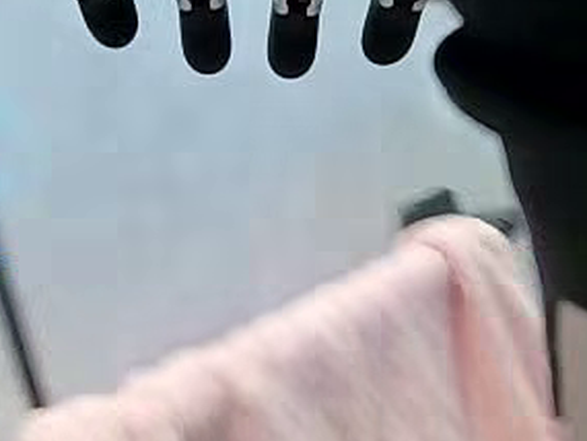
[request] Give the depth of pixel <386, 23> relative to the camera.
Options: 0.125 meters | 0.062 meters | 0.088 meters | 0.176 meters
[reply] 0.176 meters
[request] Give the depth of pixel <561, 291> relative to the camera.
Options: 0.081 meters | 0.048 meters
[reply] 0.081 meters
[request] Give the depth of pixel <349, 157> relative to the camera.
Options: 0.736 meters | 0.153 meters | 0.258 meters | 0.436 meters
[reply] 0.436 meters
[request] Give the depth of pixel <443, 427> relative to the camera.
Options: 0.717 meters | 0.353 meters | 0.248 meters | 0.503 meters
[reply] 0.353 meters
